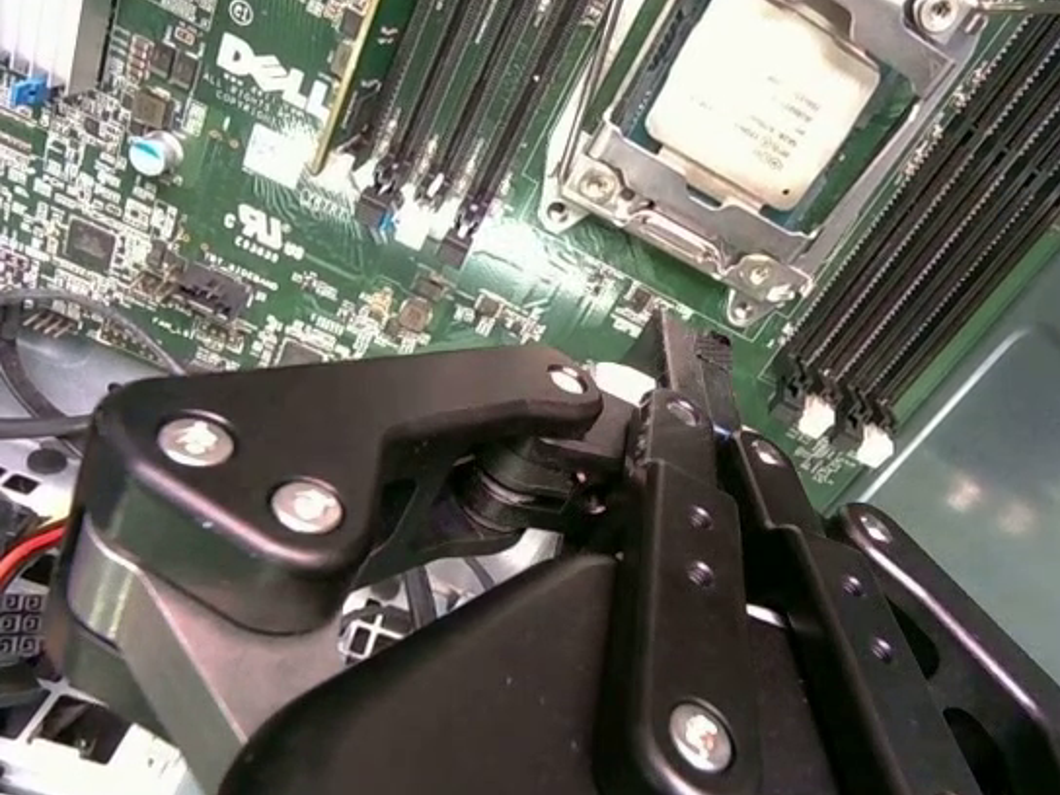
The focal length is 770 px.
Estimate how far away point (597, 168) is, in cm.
18.3
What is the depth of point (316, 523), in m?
0.068
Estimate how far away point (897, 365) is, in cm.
21.6
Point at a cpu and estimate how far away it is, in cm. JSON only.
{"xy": [760, 96], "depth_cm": 17.3}
